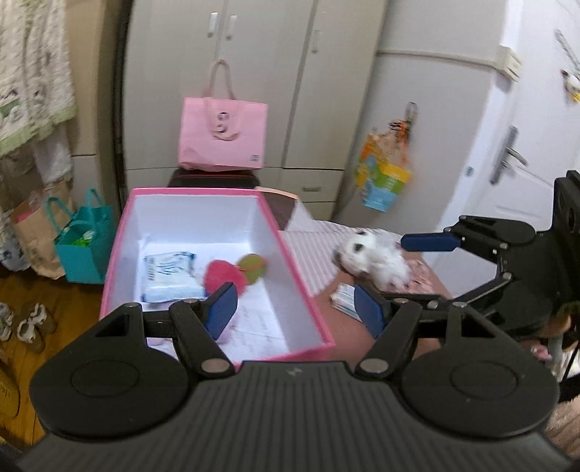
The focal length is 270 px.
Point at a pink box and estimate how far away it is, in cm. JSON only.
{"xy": [212, 223], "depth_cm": 44.1}
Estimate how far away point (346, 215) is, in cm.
143.4
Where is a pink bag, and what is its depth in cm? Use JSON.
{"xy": [222, 135], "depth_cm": 93.3}
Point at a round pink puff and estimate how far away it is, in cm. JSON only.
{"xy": [220, 272], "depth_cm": 36.4}
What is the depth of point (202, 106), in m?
0.893
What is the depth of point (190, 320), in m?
0.085
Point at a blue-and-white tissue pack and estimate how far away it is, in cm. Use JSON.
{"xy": [170, 279], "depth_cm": 31.6}
